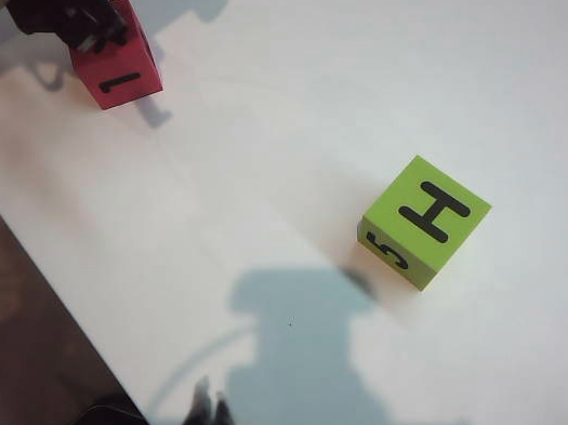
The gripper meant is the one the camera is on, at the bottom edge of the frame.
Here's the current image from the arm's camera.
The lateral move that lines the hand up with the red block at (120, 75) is 4 in left.
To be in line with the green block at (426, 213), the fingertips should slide 4 in right.
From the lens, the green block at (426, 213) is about 11 in away.
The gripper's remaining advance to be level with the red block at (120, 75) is 12 in.
